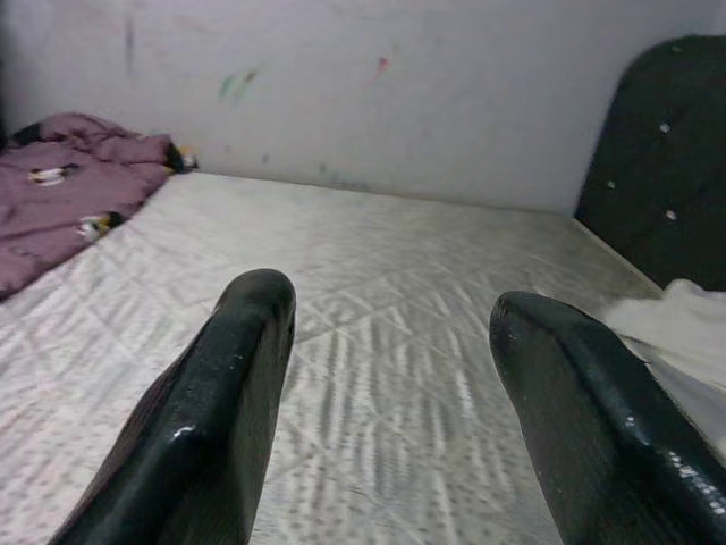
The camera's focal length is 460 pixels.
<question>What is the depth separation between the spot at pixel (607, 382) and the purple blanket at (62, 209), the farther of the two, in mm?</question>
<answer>938 mm</answer>
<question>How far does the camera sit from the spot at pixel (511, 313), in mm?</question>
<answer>95 mm</answer>
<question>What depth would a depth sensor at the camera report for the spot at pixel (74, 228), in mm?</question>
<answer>941 mm</answer>
